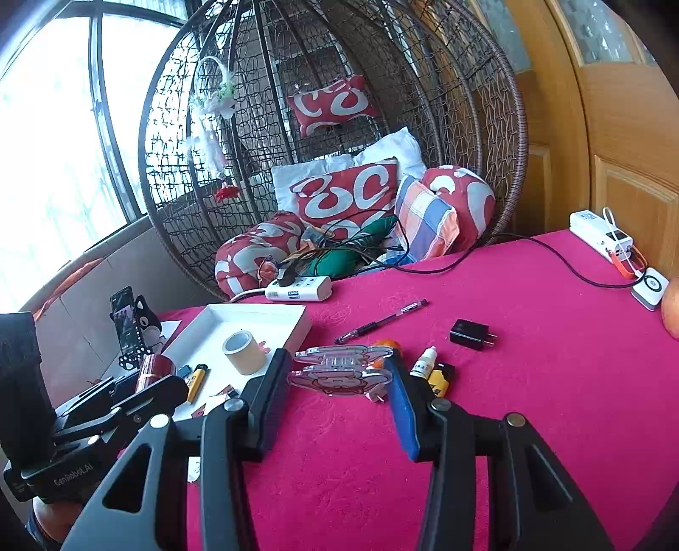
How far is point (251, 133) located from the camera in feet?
2.79

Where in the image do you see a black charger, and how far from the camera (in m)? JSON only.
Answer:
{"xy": [470, 334], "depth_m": 0.274}

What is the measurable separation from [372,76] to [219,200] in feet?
2.35

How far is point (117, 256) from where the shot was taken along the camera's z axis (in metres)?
0.56

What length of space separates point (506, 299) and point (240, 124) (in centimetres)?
100.5

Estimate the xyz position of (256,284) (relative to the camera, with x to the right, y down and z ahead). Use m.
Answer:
(-0.187, -0.006, 0.588)

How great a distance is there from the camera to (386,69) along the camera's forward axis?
704 millimetres

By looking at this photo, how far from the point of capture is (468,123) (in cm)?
56.5

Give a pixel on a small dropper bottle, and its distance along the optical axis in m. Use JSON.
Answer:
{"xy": [424, 363], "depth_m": 0.266}

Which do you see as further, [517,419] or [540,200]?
[540,200]

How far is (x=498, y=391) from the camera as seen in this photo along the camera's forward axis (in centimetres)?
21.8

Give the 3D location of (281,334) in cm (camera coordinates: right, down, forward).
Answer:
(-9.0, 7.8, 41.7)

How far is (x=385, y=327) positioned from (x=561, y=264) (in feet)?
1.06

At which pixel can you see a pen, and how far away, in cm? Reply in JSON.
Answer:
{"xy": [367, 328], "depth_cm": 36.2}

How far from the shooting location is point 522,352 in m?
0.24

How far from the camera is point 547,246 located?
0.36 metres

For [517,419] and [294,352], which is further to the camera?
[294,352]

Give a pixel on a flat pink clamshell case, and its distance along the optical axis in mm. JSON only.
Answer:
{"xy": [340, 371], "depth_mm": 109}

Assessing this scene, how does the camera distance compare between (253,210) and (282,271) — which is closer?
(282,271)

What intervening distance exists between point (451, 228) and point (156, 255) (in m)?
0.84

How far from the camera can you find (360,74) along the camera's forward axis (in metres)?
0.72
